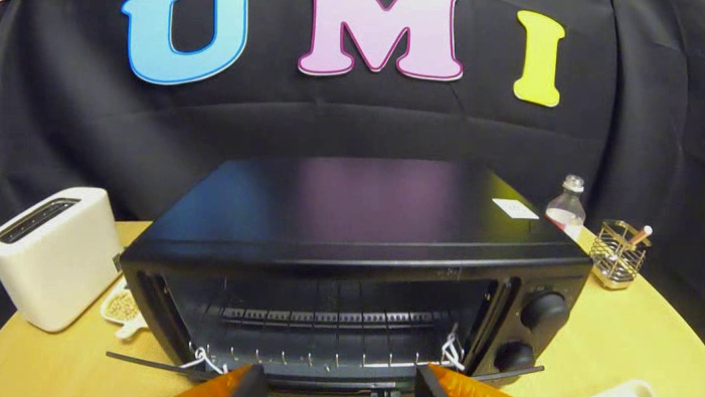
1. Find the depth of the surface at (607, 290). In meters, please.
About 0.413 m.
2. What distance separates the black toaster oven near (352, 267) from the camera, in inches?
About 6.9 in.
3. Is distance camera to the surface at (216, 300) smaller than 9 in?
no
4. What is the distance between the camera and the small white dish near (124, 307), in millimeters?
The depth is 347 mm.
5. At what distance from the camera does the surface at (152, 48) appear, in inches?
I'd estimate 22.6 in.
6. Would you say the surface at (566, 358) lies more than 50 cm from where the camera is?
no
